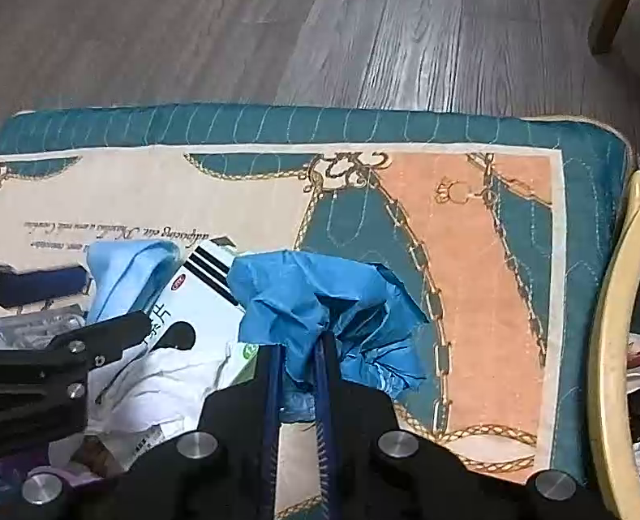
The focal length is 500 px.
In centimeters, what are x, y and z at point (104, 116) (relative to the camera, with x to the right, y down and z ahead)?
(-17.5, -11.6, 36.7)

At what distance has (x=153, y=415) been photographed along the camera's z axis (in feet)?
0.755

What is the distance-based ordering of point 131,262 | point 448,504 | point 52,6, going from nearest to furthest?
1. point 448,504
2. point 131,262
3. point 52,6

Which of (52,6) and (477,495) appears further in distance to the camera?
(52,6)

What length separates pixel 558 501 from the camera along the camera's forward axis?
0.210 ft

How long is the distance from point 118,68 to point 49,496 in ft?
2.876

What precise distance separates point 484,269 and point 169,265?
0.173m

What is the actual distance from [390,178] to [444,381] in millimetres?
121

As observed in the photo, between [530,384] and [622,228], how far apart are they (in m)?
0.091

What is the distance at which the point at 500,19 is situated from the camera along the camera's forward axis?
24.95 inches

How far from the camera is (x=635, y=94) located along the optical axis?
1.744ft

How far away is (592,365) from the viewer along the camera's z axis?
0.196 m

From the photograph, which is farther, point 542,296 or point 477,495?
point 542,296

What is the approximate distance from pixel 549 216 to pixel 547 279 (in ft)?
0.120

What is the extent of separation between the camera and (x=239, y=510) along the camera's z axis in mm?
69

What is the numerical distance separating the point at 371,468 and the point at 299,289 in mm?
55

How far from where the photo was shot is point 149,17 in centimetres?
83.7

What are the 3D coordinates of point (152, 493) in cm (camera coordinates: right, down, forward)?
(-2.5, 3.6, 6.8)

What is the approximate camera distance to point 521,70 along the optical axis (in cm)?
58.7

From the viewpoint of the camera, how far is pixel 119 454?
22.8 cm

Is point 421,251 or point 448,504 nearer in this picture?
point 448,504

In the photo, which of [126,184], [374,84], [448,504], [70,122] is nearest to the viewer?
[448,504]

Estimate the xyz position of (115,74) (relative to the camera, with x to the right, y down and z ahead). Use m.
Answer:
(-0.360, -0.325, 0.785)
